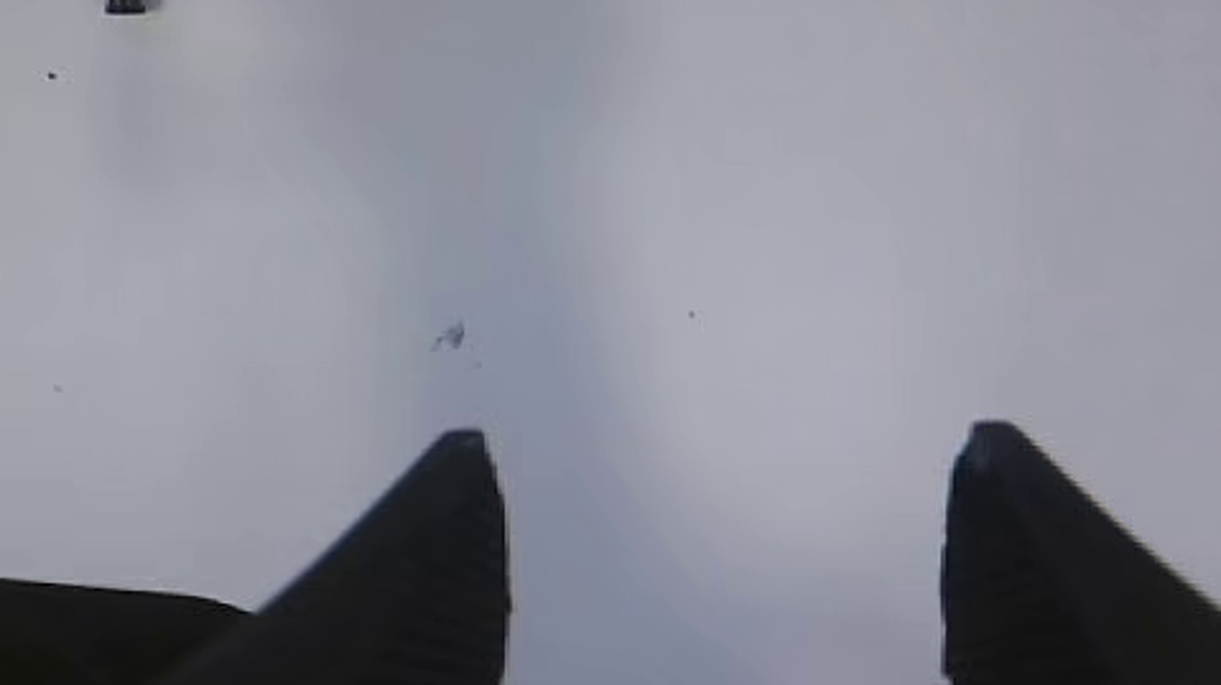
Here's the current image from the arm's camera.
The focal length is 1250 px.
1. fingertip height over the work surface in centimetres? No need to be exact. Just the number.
17
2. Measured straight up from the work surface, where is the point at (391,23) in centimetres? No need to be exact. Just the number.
0
